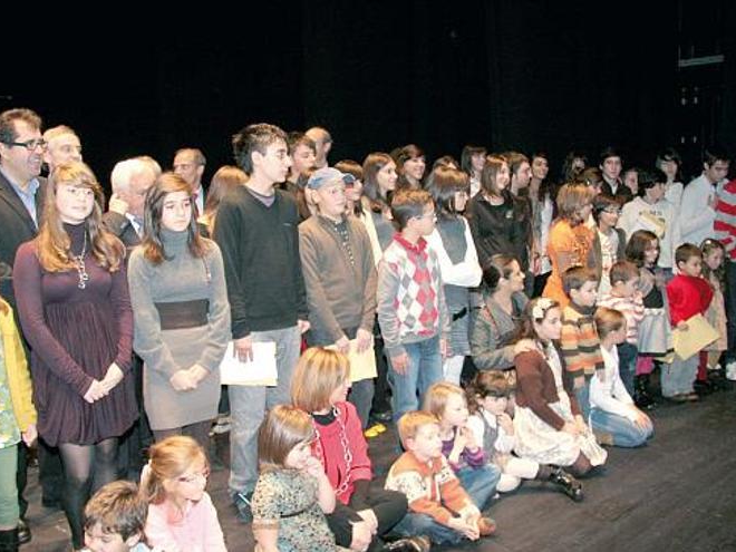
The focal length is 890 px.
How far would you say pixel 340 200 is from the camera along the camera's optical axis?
3956 mm

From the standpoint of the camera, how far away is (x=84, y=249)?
3.12m

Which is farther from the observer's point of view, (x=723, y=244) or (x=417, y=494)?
(x=723, y=244)

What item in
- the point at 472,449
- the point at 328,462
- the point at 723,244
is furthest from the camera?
the point at 723,244

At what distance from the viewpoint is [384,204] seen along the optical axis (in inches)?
201

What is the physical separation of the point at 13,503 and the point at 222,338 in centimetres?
93

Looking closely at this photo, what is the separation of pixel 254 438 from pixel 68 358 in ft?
3.12

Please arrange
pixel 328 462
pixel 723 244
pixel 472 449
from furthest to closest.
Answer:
pixel 723 244 → pixel 472 449 → pixel 328 462

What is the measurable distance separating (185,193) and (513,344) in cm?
193

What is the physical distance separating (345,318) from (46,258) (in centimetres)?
144

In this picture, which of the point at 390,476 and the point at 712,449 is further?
the point at 712,449

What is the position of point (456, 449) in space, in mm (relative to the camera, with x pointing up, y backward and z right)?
(-739, -3792, 376)

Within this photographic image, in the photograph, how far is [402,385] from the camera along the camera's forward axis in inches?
170

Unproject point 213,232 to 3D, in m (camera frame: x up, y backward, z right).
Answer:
(0.18, -3.65, -0.63)

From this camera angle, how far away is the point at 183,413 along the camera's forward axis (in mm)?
3354

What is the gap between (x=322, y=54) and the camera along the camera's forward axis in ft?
22.3

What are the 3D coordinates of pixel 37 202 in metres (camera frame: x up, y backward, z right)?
(0.29, -3.48, -1.29)

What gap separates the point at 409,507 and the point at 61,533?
4.57 ft

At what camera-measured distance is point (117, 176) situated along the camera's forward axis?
3974 mm

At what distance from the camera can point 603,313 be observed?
488cm

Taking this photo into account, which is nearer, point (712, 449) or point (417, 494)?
point (417, 494)

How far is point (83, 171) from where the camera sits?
307cm

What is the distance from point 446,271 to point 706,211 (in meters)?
2.63
